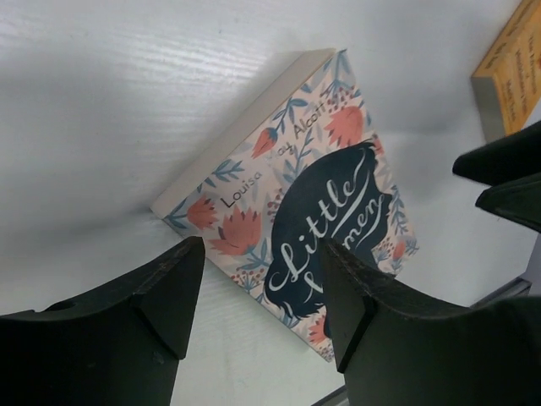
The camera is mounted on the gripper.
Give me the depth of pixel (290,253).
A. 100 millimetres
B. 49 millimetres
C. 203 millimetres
C. 203 millimetres
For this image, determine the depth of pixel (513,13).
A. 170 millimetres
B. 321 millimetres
B. 321 millimetres
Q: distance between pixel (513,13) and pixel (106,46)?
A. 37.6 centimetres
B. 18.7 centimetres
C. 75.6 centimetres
A. 37.6 centimetres
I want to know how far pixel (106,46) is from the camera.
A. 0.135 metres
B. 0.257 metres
A. 0.135 metres
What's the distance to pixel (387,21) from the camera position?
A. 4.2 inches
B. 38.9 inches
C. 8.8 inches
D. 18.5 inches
C. 8.8 inches
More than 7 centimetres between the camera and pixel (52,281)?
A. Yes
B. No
A. Yes
